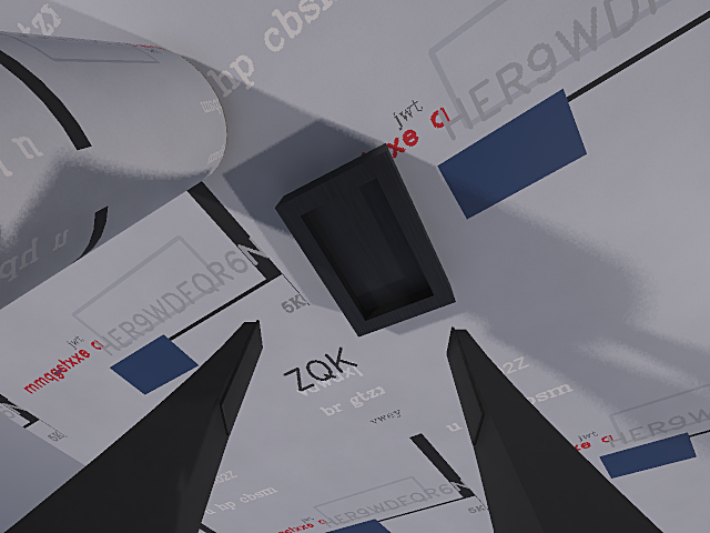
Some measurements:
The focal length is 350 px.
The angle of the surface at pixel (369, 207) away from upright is 90°.
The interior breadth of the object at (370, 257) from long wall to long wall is 4 centimetres.
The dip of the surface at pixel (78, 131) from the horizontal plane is 90°.
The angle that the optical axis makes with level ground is 60°.
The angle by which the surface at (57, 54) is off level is 90°.
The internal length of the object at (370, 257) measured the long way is 6 centimetres.
